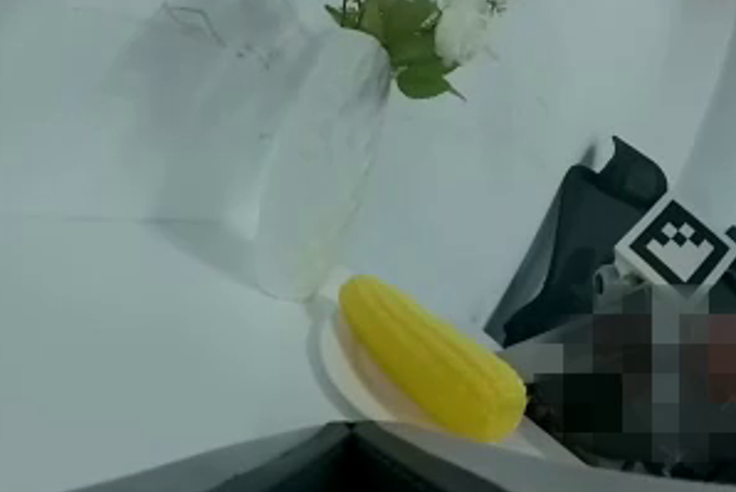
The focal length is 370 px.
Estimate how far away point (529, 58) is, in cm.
59.8
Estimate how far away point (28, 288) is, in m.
0.196
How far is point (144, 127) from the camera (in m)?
0.288
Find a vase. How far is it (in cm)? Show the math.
Location: (324, 149)
Edges: (279, 295), (360, 32)
Span in pixels = sqrt((360 - 279)^2 + (295 - 32)^2) = 275 px
Real span ≈ 20.2 cm
Distance from the camera = focal length * real span / span in pixels = 370 * 20.2 / 275 = 27.2 cm
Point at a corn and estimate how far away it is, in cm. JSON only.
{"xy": [455, 379], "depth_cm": 20.6}
